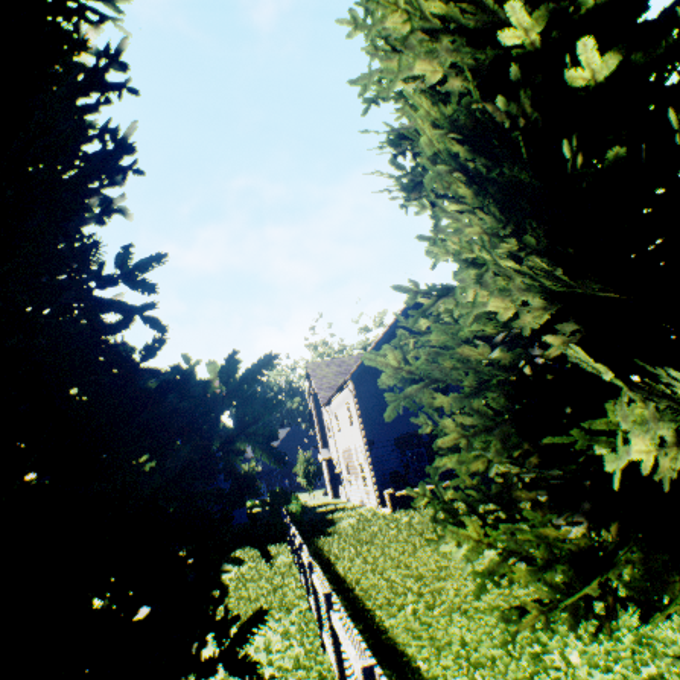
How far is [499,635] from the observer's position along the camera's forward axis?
7.59 m

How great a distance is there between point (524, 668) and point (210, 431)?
586cm

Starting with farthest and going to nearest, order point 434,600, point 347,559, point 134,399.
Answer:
point 347,559, point 434,600, point 134,399

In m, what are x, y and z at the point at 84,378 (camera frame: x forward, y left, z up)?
(2.75, 1.51, -0.22)

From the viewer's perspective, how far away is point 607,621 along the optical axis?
451 centimetres

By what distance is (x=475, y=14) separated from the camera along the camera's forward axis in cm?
455

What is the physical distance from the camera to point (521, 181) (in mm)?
4739

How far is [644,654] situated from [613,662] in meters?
0.34

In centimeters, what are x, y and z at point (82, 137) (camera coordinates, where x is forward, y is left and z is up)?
(310, 180, 141)

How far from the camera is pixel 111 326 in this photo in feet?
8.36

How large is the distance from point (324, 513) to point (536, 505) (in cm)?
2778

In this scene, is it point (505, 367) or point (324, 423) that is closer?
point (505, 367)

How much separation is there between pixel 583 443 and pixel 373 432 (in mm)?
24088

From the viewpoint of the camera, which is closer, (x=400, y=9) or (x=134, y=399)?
(x=134, y=399)

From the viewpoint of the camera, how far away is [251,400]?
2.92m

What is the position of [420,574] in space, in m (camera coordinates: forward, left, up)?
(11.88, -1.73, -5.21)

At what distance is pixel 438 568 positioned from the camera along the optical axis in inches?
473

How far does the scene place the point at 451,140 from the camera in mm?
5080

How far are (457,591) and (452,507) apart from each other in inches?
232

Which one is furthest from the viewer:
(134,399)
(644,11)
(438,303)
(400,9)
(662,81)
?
(438,303)

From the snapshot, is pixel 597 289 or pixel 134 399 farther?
pixel 597 289

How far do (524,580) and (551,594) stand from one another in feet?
0.82

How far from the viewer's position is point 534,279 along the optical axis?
4.33 metres
